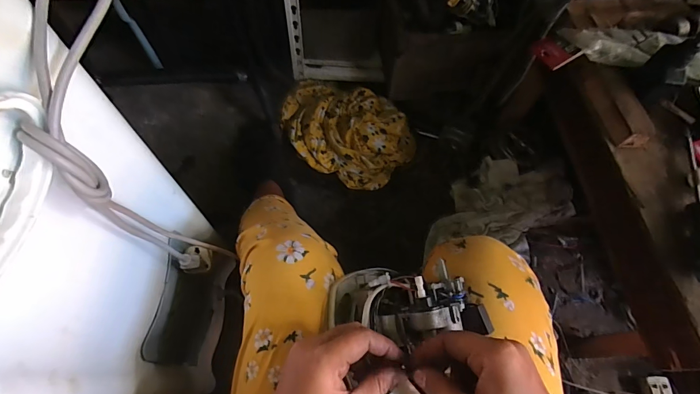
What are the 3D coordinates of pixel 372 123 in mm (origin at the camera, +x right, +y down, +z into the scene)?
(52, -171, 849)

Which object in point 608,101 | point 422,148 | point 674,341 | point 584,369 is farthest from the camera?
point 422,148

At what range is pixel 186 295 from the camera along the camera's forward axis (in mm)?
509

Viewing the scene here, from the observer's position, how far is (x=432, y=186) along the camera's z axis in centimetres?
86.1

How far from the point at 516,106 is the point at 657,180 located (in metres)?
0.352

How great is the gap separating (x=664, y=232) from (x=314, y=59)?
764mm

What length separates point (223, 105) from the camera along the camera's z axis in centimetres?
96.2

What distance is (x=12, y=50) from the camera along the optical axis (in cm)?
22.6

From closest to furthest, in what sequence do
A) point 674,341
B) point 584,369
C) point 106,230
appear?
point 106,230
point 674,341
point 584,369

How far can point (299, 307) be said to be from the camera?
0.353 meters

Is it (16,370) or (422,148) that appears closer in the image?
(16,370)

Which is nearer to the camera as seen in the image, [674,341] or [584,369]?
[674,341]

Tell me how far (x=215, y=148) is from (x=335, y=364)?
77.6cm

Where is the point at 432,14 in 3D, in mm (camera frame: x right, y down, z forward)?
(178, -393, 782)

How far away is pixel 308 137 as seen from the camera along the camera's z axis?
87.8 cm

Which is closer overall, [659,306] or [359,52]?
[659,306]

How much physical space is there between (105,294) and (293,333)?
6.81 inches

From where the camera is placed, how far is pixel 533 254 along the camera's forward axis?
81.2 centimetres

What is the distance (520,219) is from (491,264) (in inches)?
19.33

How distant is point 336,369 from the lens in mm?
258

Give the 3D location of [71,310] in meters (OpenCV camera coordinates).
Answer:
(-0.221, 0.090, 0.289)

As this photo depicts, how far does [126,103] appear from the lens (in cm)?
91.2

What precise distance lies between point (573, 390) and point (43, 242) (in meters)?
0.823
